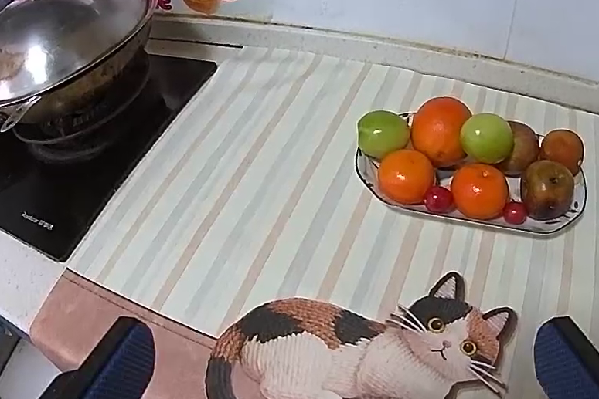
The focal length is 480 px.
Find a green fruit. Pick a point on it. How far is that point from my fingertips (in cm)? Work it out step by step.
Where the fingertips would meet: at (340, 305), depth ≈ 13.1 cm
Green fruit: at (383, 130), depth ≈ 52.4 cm
Forward = object depth − fingertip depth = 52.4 − 13.1 = 39.3 cm
Right of the fingertips ≈ 4.7 cm
Down from the fingertips ≈ -9.2 cm
Straight-line distance = √(forward² + right² + down²) = √(39.3² + 4.7² + (-9.2)²) = 40.6 cm
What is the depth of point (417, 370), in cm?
40.9
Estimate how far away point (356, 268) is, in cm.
48.6
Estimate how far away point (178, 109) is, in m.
0.668
